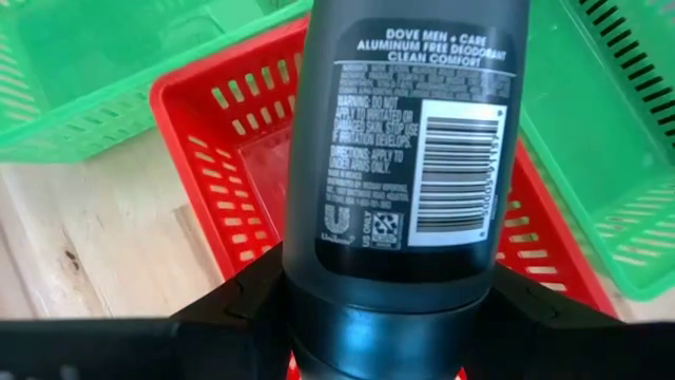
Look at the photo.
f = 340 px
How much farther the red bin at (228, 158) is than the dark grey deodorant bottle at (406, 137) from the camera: 99 mm.
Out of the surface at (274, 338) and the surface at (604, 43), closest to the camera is the surface at (274, 338).
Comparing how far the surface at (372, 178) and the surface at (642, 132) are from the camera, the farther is the surface at (642, 132).
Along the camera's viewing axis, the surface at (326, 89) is 59 mm out.
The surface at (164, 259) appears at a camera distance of 168 mm.
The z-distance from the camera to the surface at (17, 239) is 166 mm.
